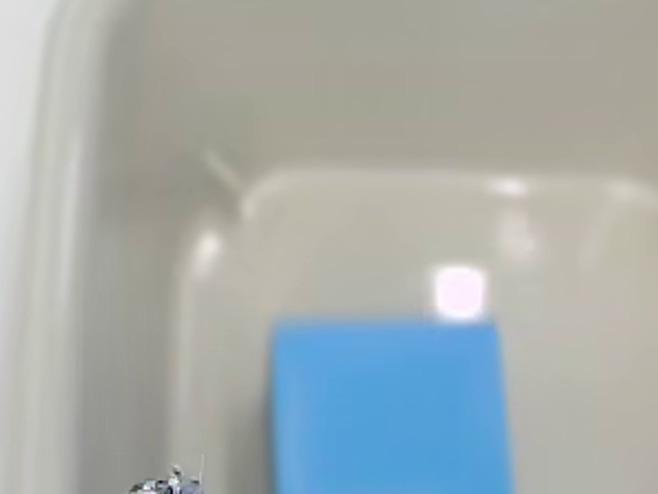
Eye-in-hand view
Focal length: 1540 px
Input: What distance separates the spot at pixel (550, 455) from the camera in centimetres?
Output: 36.0
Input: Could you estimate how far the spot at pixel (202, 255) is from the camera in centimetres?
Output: 37.6
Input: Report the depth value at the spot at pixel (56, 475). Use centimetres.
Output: 27.2
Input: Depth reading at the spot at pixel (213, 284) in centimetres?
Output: 37.5
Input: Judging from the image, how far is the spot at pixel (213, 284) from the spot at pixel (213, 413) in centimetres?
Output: 3.4
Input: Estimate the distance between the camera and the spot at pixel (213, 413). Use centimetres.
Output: 36.0
